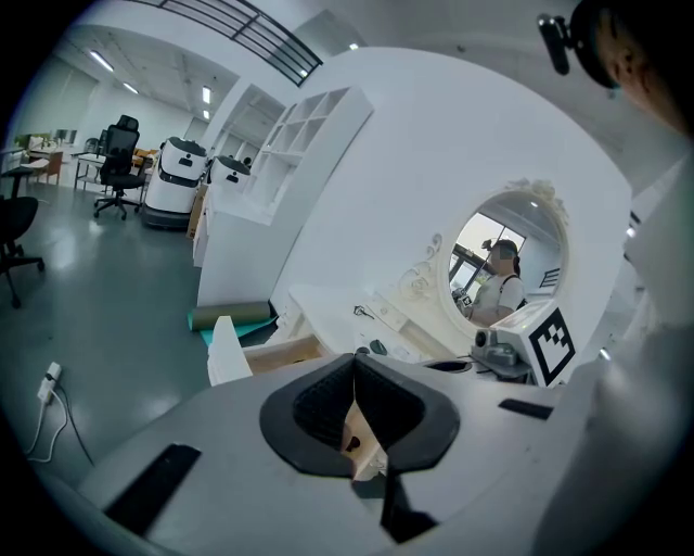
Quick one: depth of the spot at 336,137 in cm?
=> 91.8 cm.
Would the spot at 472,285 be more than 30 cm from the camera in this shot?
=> Yes.
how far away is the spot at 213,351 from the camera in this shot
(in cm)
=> 22.7 cm.
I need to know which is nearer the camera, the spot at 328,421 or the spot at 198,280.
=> The spot at 328,421.
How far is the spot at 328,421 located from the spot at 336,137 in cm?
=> 133.8 cm.
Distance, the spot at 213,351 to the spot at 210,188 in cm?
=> 152.8 cm.
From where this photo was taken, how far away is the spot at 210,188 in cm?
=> 105.0 cm.
